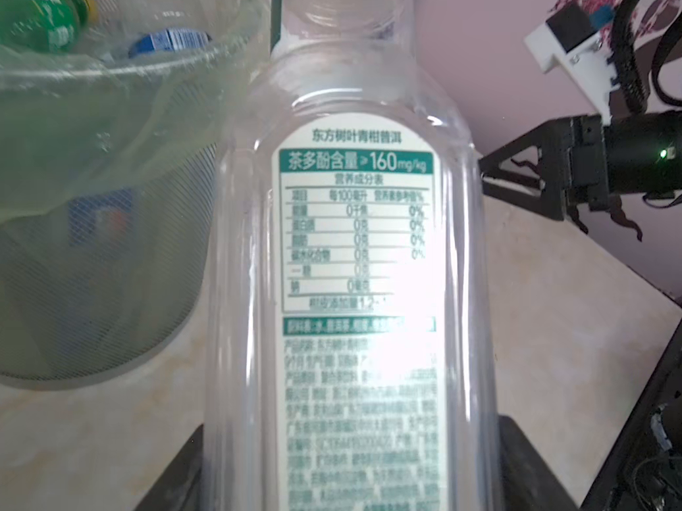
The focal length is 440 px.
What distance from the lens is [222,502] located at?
73 mm

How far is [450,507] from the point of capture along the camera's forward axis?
0.222ft

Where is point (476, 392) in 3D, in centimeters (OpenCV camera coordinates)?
(2.1, 1.9, 7.1)

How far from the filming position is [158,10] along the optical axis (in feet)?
1.196

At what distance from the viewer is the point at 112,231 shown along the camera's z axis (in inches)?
10.62

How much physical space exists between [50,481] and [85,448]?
1.05 inches

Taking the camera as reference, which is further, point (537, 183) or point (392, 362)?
point (537, 183)

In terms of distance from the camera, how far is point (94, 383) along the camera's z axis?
1.255ft

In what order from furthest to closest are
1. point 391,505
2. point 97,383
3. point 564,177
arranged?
1. point 97,383
2. point 564,177
3. point 391,505

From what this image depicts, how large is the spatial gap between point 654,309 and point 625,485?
29.4 cm

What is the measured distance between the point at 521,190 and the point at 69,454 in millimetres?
396

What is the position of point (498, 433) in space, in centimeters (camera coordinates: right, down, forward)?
(2.5, 2.6, 7.4)

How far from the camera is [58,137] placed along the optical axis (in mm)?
190

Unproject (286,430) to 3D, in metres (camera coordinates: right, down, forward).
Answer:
(-0.008, 0.023, 0.066)

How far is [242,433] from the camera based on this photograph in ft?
0.222

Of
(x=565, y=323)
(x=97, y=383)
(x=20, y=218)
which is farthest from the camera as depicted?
(x=565, y=323)

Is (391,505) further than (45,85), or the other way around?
(45,85)

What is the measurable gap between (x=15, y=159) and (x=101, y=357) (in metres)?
0.209

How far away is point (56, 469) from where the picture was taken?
1.129ft

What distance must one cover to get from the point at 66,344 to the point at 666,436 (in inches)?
22.14

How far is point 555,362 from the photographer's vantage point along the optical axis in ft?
1.731

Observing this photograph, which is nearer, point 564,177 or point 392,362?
point 392,362

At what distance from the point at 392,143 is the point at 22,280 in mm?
288
